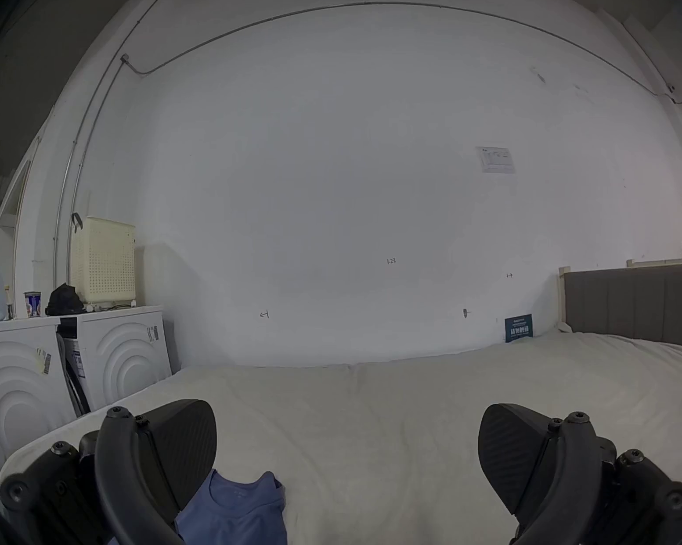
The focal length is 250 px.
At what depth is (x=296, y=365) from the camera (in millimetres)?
1161

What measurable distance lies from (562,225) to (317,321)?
1473mm

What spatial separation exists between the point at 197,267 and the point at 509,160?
1846 mm

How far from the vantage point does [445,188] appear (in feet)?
3.729

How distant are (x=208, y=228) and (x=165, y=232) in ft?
1.151

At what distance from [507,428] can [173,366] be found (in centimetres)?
169.8

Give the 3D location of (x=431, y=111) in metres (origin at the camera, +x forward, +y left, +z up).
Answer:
(1.162, -0.497, 0.915)

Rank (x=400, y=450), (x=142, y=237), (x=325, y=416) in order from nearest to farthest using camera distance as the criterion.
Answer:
(x=400, y=450)
(x=325, y=416)
(x=142, y=237)

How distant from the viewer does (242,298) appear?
1.215 meters

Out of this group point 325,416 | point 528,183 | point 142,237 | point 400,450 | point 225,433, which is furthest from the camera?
point 142,237

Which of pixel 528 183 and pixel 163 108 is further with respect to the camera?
pixel 163 108

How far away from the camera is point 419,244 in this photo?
3.728 ft

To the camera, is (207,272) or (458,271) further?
(207,272)

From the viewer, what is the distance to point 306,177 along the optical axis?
121.3cm

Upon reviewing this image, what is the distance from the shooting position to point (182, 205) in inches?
51.06

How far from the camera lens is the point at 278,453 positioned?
1.418 ft

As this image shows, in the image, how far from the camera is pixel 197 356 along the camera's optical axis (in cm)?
123.0

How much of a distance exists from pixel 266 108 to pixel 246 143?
26.1 cm

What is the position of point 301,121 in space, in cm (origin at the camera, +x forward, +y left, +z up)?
(123.3, 22.6, 84.5)

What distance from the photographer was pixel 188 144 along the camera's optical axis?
131.9 centimetres

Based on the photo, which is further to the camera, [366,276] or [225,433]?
[366,276]

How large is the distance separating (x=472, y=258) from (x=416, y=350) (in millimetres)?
526

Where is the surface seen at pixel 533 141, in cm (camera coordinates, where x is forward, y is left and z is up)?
(108.7, -115.6, 82.1)
